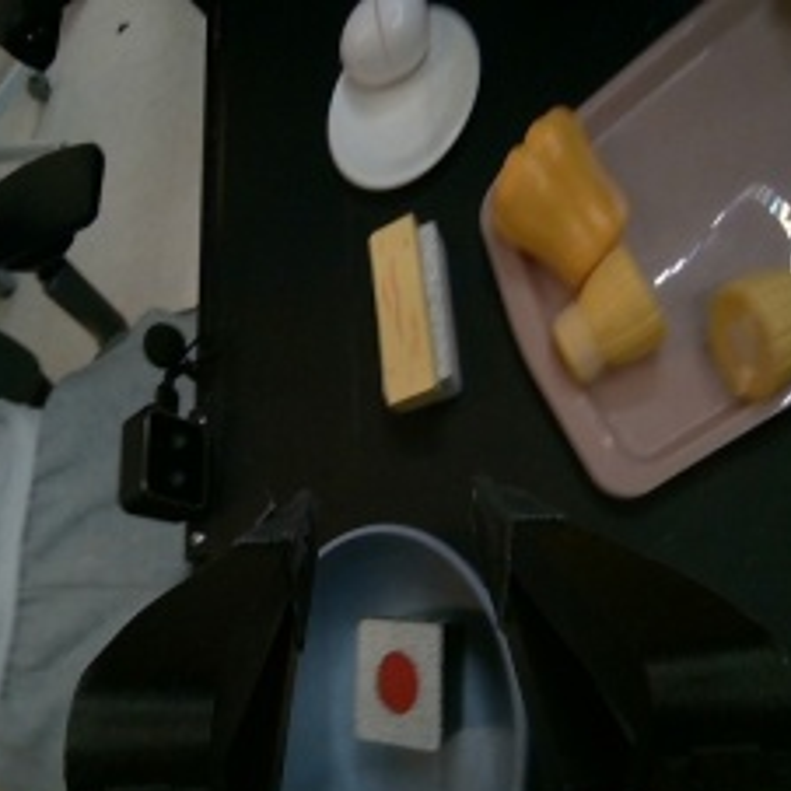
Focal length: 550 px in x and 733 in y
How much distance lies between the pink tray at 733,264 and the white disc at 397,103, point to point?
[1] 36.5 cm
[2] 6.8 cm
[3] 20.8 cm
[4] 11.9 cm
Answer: 3
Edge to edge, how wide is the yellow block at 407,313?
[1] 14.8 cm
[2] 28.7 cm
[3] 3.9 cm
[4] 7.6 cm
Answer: 3
